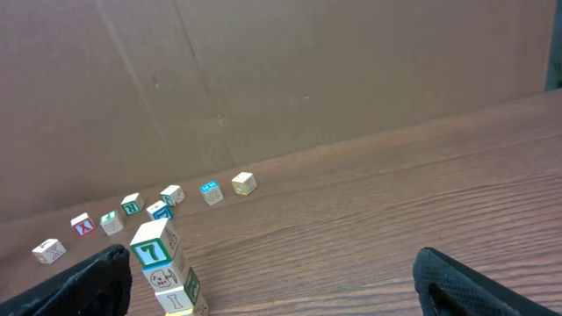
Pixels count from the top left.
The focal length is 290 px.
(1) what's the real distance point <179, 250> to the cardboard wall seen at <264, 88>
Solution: ~391 millimetres
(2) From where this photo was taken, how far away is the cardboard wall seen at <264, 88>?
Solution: ~590 millimetres
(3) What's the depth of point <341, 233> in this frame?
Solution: ~371 millimetres
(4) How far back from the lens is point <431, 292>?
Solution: ~85 millimetres
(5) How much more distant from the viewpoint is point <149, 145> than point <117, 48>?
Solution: ~86 millimetres
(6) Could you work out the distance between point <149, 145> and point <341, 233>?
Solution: ~490 millimetres
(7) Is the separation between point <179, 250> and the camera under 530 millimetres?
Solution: yes
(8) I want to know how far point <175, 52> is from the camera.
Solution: ~568 millimetres
